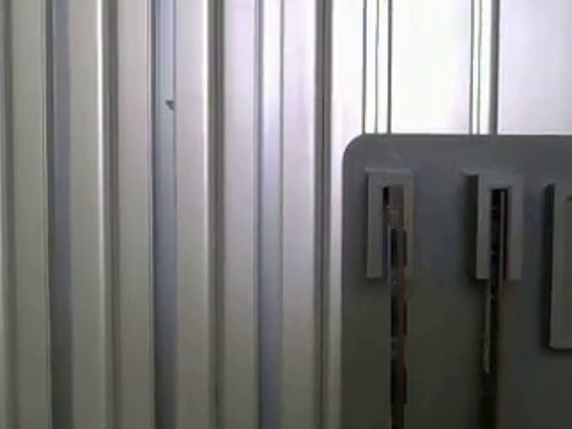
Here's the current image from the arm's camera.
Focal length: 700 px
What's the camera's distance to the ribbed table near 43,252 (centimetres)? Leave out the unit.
27.1
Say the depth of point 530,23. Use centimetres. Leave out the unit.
25.0
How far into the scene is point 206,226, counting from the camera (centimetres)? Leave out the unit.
26.4
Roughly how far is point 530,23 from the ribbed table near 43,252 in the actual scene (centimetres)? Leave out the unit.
19.9
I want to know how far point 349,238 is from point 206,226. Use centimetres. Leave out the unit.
5.4
